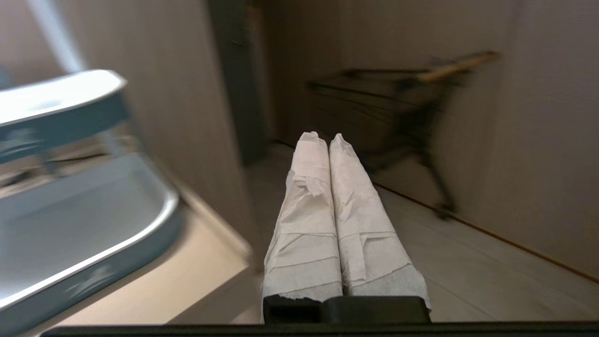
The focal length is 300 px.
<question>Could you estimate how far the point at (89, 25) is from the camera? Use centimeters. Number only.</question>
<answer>79</answer>
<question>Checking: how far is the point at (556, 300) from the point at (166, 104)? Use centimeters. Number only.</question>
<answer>165</answer>
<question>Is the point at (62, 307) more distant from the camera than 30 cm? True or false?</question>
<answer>true</answer>
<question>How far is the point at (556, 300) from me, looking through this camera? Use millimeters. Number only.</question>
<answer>1235</answer>
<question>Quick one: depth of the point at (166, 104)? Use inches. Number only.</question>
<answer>38</answer>
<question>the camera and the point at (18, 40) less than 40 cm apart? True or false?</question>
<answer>false</answer>
